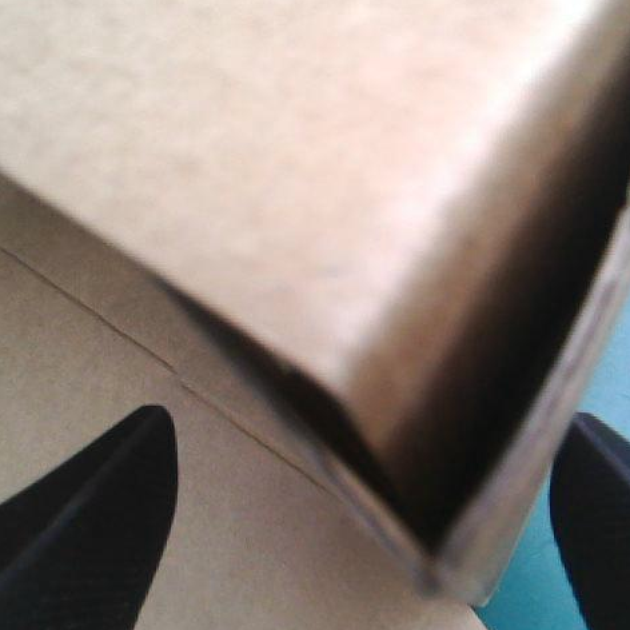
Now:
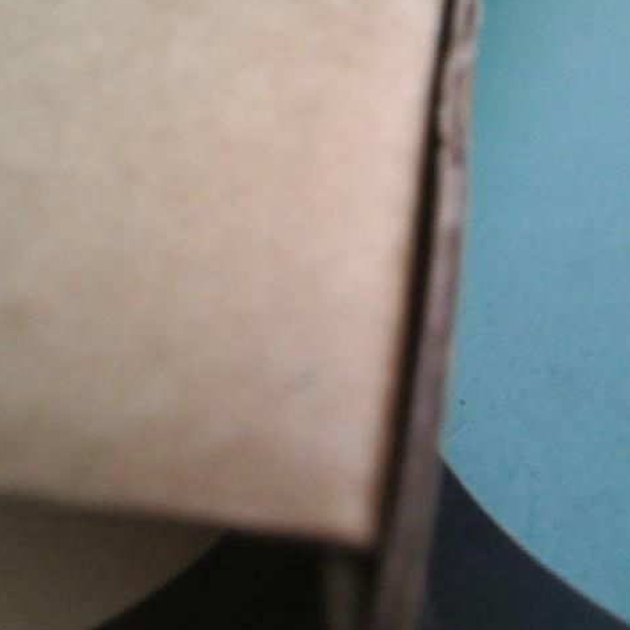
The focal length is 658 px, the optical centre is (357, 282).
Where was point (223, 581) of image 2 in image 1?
on the gripper
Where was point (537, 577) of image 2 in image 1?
on the gripper
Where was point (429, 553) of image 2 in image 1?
on the gripper
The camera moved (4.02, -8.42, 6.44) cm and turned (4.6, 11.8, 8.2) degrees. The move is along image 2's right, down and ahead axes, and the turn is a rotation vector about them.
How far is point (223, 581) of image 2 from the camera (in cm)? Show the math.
Match in image 1: it moves with the camera, so can't triangulate
Depth: about 6.9 cm
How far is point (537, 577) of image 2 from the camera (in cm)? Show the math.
Match in image 1: it moves with the camera, so can't triangulate
Depth: about 7.1 cm
